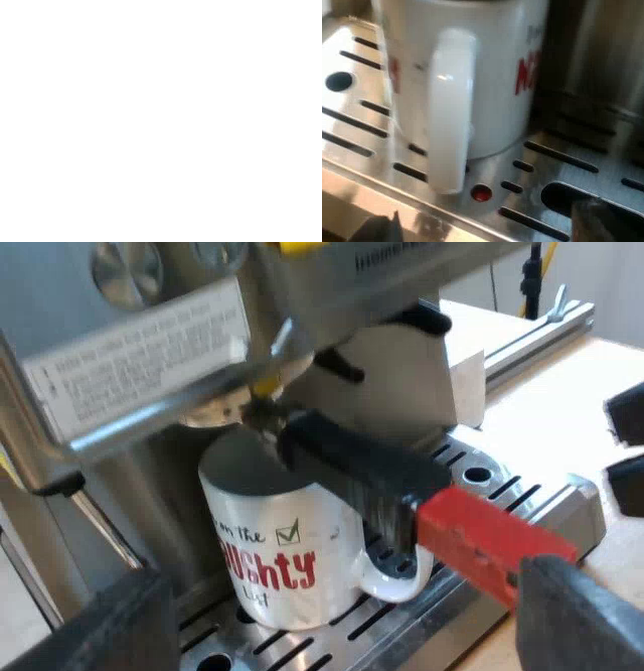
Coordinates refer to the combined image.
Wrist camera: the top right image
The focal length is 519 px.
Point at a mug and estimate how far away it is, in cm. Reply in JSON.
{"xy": [478, 44], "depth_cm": 23.2}
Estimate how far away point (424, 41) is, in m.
0.23
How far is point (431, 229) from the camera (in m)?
0.26
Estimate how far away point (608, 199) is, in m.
0.28
